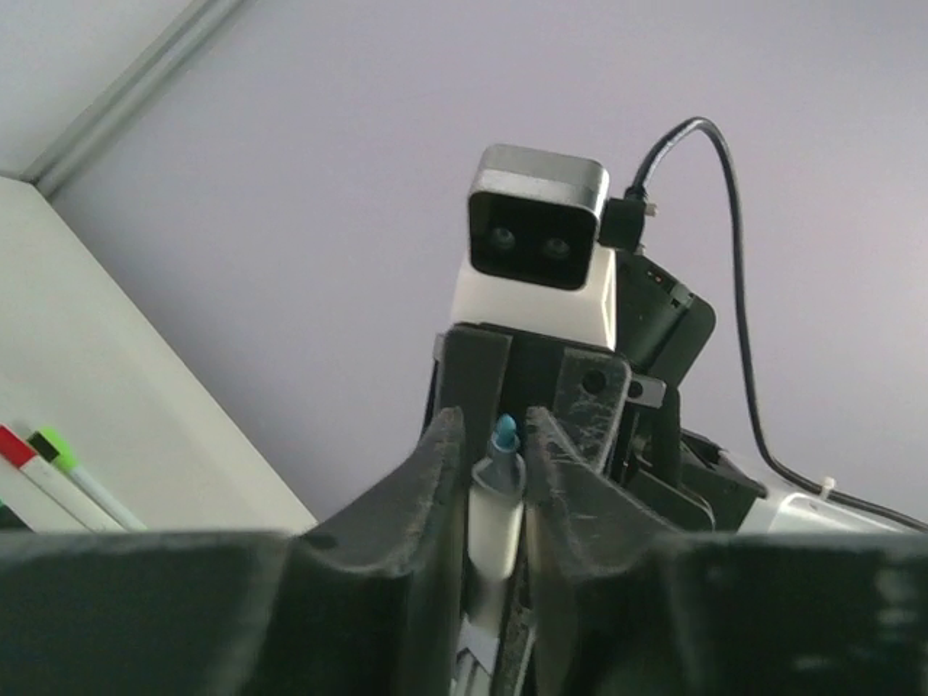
For the green-ended pen at (48, 442) to be centred across the width of the image, it must move to the right.
The red-ended pen at (0, 438) is out of line with the gripper, and to fix that it must be moved in the image to the right.
